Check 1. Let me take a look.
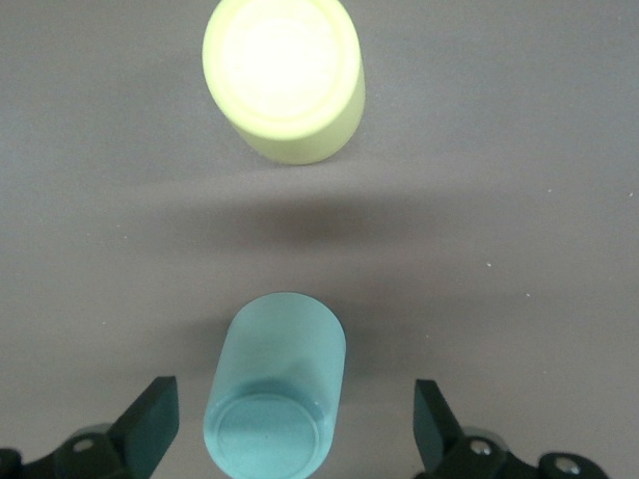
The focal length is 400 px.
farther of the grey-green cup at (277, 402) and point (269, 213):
point (269, 213)
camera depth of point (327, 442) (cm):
17.0
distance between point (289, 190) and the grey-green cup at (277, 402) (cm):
11.6
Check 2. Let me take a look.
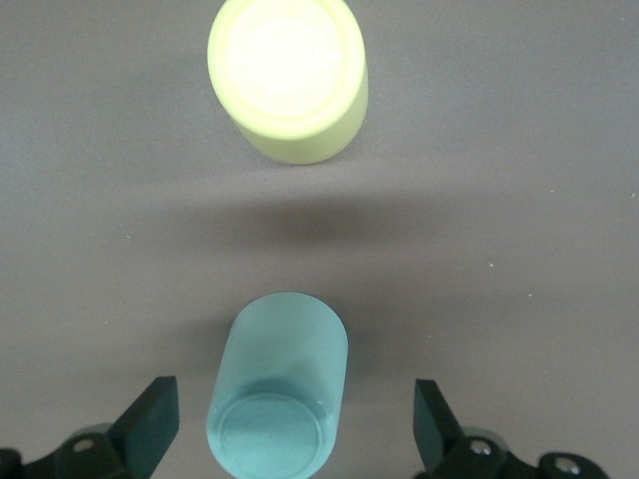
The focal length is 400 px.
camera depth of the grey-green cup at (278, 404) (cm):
16.4
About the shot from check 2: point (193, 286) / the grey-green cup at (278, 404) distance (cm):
10.6
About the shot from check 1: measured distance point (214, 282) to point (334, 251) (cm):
7.4
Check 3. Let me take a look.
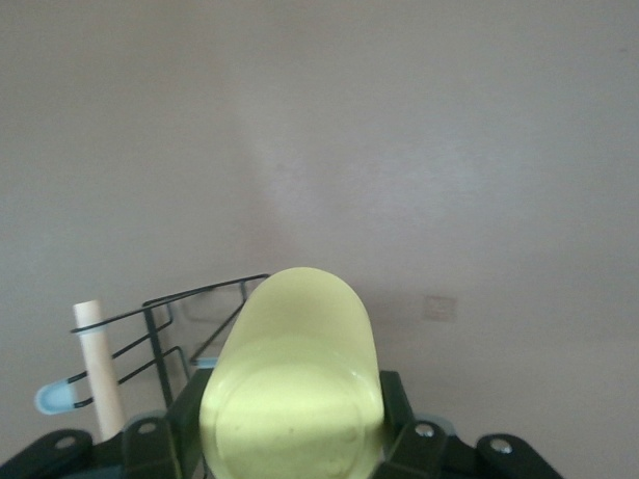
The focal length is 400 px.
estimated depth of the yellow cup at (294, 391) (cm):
12.0
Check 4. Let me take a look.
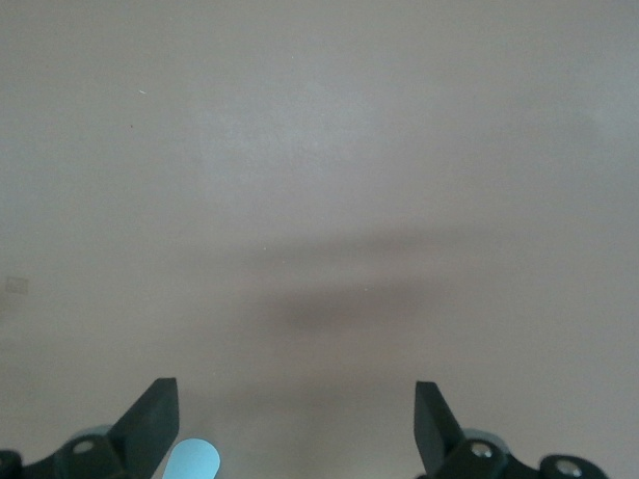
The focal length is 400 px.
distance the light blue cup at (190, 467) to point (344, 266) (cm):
33.8
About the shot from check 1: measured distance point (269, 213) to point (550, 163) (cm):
16.4
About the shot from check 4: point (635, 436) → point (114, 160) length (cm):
87.7
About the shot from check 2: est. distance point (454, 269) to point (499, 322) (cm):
4.6
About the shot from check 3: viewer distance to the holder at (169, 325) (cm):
40.5
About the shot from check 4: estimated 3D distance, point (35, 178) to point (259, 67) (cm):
33.9
